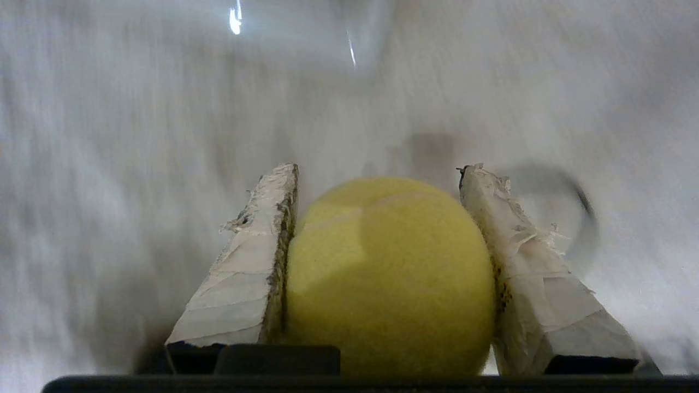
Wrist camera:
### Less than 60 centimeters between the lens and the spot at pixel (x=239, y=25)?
Yep.

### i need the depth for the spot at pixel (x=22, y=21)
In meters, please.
0.281 meters.

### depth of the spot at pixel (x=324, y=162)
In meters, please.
0.349 meters.

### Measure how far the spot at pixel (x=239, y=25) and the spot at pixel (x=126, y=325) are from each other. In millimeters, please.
462 millimeters.

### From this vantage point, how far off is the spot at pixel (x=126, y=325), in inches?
20.0 inches.

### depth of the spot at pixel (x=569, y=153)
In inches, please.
13.4 inches.

